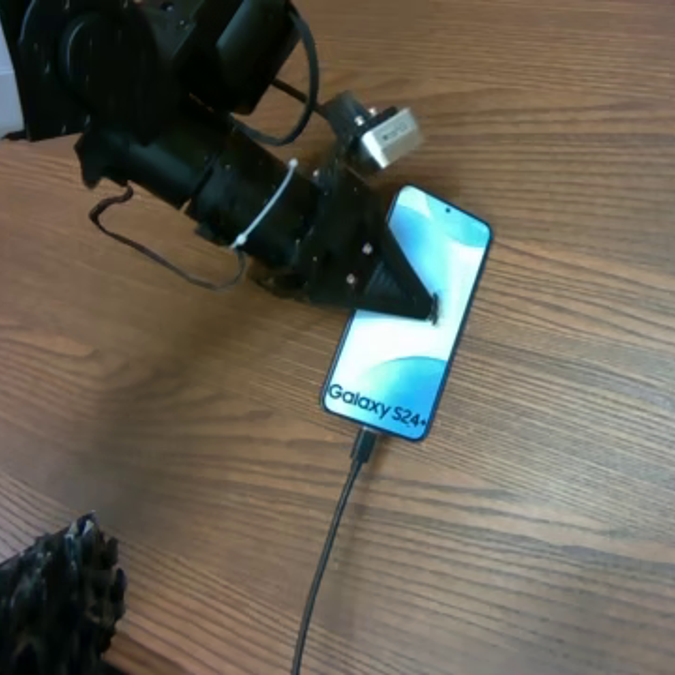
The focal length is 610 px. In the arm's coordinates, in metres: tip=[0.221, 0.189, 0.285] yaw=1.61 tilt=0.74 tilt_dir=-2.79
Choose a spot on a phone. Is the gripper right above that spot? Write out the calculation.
Phone: at (385, 383)
Going straight down, the gripper lands at: (558, 518)
Gap right in the picture ≈ -0.108 m
Gap up in the picture ≈ 0.085 m
Picture right, in the arm's axes = (cos(yaw), sin(yaw)) = (cos(1.61), sin(1.61)) = (-0.039, 0.999)
Picture up, in the arm's axes = (-sin(yaw), cos(yaw)) = (-0.999, -0.039)
Move = gap right × picture right + gap up × picture up = -0.108 × (-0.039, 0.999) + 0.085 × (-0.999, -0.039) = (-0.081, -0.111) m
Target = tip + move = (0.221, 0.189) + (-0.081, -0.111) = (0.140, 0.078) m
Distance to move = √((-0.081)² + (-0.111)²) = 0.137 m
Lined up (within 0.02 m)? 0.137 ≥ 0.02, so no
